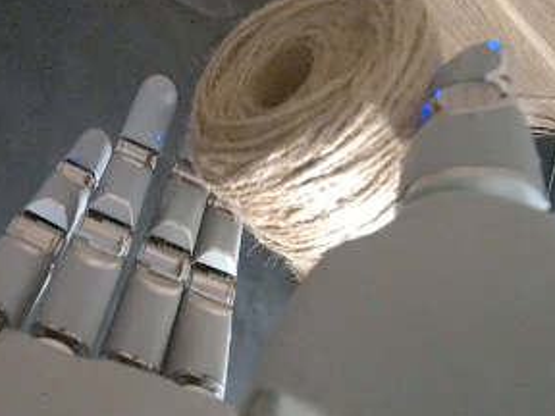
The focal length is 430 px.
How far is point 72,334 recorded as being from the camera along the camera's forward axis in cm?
8.6

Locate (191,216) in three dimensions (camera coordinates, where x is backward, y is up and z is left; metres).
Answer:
(-0.128, -0.002, 0.026)

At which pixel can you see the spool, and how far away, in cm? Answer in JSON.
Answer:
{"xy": [318, 93], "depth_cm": 11.2}

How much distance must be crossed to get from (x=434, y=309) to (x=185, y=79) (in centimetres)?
43.4

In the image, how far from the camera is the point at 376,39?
0.379 ft

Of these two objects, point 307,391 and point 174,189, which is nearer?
point 307,391

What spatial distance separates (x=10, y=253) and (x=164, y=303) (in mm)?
41

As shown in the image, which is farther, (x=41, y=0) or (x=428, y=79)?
(x=41, y=0)

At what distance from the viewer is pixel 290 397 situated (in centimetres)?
5.4

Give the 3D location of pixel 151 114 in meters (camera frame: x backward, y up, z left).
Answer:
(-0.140, 0.029, 0.042)

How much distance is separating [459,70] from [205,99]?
6.2 centimetres

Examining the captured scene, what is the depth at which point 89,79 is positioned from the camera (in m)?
0.39

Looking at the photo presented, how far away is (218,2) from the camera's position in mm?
478

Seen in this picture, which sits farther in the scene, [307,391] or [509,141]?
[509,141]

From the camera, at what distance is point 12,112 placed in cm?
34.1

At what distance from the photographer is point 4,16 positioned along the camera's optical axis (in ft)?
1.10

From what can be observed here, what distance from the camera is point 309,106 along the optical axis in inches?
4.41
